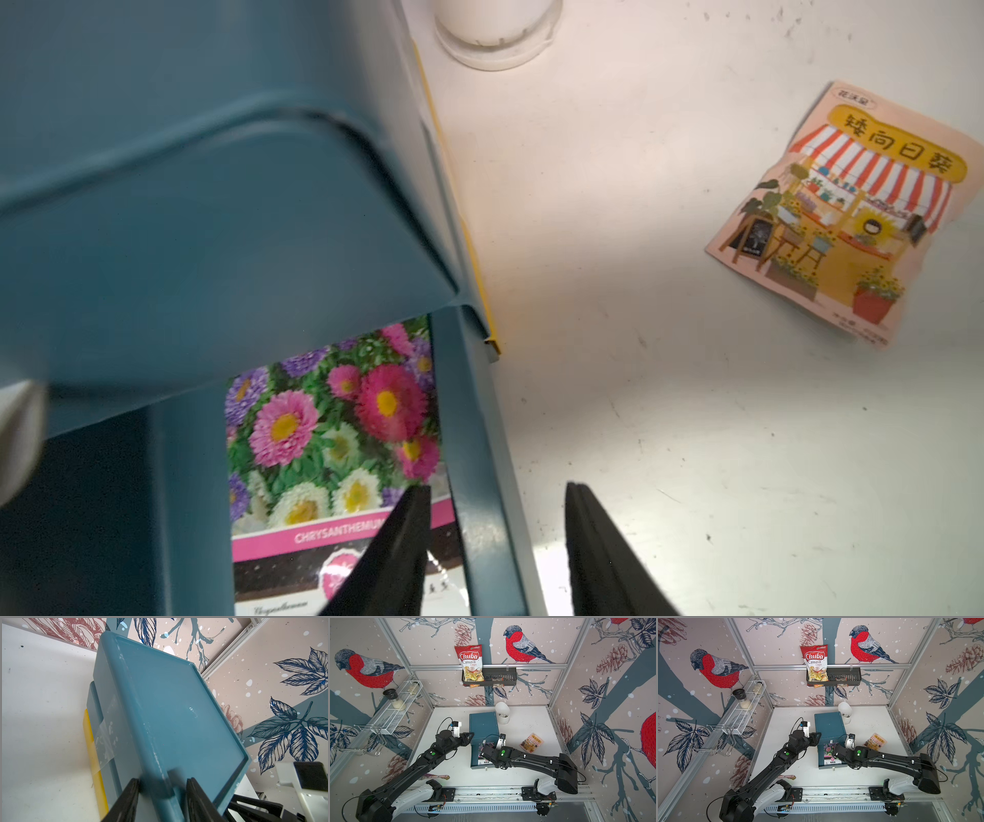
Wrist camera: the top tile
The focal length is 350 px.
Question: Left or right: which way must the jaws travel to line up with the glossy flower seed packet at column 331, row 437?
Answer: left

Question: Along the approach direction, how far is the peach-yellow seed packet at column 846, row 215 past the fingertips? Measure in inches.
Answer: approximately 7.4 inches

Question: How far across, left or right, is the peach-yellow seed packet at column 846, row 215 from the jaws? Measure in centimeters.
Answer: right by 25.3 centimeters

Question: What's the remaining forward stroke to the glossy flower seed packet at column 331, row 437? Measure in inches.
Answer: approximately 2.4 inches

